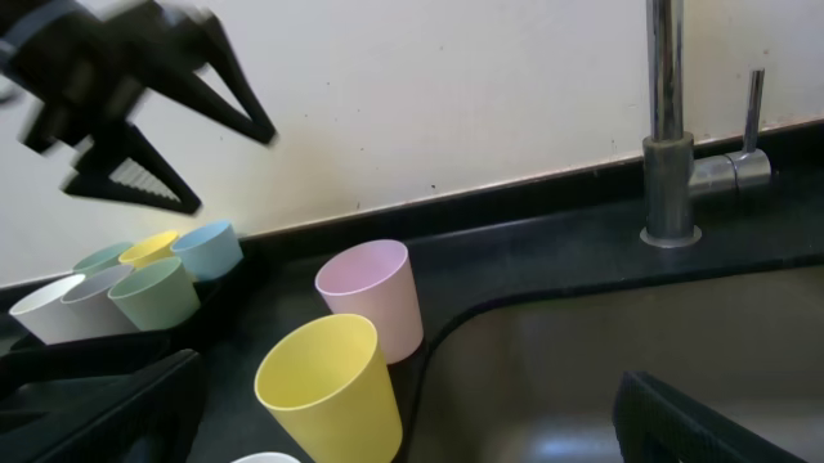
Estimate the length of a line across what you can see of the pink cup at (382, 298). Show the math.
True size ~ 9.9 cm
Opposite edges: (349, 250), (416, 347)
Size in the image = sqrt((416 - 349)**2 + (347 - 250)**2) = 118 px
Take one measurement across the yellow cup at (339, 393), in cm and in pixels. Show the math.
True size ~ 6.7 cm
Opposite edges: (271, 412), (389, 380)
Size in the image = sqrt((389 - 271)**2 + (412 - 380)**2) = 122 px
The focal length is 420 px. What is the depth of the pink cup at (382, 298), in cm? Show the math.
Depth = focal length * true size / size in the image = 420 * 9.9 / 118 = 35.2 cm
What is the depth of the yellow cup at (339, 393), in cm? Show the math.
Depth = focal length * true size / size in the image = 420 * 6.7 / 122 = 23.1 cm
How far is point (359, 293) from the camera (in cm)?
30.5
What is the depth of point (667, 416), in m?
0.080
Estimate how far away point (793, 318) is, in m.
0.295
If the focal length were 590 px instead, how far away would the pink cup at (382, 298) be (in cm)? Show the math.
Depth = focal length * true size / size in the image = 590 * 9.9 / 118 = 49.5 cm
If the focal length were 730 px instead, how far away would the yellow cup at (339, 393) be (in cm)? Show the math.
Depth = focal length * true size / size in the image = 730 * 6.7 / 122 = 40.1 cm
